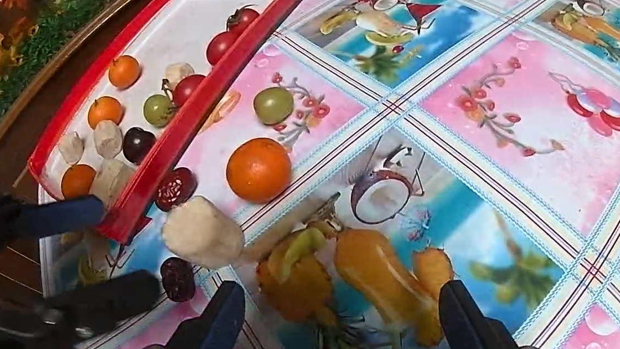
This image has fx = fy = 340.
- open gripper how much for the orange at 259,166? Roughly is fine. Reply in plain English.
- 3 cm or so.
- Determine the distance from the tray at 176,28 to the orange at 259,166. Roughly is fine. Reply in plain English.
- The distance is about 27 cm.
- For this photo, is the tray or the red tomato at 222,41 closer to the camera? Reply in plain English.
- Looks like the red tomato.
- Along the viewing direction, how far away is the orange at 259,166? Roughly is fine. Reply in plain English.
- It's about 17 cm away.
